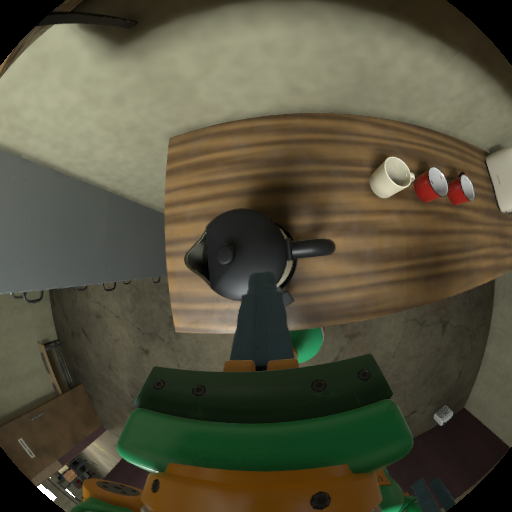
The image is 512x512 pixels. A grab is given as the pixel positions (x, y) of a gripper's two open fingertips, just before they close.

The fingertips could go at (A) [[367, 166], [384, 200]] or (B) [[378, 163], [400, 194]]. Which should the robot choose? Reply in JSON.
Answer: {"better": "B", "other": "slips"}

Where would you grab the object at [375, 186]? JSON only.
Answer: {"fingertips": [[380, 161], [403, 191]]}

